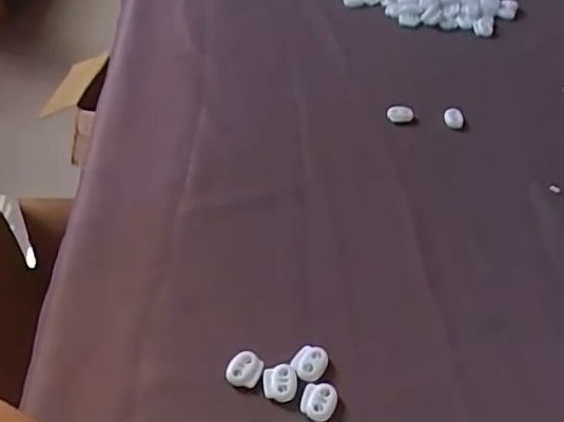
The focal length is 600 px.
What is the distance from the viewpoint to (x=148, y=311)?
0.388 metres

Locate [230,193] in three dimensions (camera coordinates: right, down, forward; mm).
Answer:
(-40, -13, 461)

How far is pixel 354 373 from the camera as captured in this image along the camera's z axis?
1.170ft

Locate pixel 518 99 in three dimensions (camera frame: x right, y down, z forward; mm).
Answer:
(220, -104, 562)

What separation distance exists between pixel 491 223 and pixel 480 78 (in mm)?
204

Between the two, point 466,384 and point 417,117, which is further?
point 417,117

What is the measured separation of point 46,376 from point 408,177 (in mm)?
305

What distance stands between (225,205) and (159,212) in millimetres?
49

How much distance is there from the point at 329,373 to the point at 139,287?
0.139 m

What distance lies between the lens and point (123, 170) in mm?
476

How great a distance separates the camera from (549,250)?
420 millimetres

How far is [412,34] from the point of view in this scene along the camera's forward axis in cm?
67.2

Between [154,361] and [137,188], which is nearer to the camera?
[154,361]

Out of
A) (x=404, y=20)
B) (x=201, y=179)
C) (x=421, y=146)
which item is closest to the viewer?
(x=201, y=179)

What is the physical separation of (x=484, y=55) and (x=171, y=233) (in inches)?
14.99

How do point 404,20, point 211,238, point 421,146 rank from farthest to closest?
point 404,20 > point 421,146 > point 211,238

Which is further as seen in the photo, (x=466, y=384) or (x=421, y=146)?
(x=421, y=146)

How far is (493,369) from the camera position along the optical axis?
36.3 centimetres

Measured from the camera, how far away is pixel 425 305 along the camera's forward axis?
1.288ft

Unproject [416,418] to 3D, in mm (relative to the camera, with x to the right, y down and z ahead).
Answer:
(76, 117, 340)

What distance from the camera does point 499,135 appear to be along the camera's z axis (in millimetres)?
527

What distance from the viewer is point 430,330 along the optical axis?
38.0 cm

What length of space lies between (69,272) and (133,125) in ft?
0.651
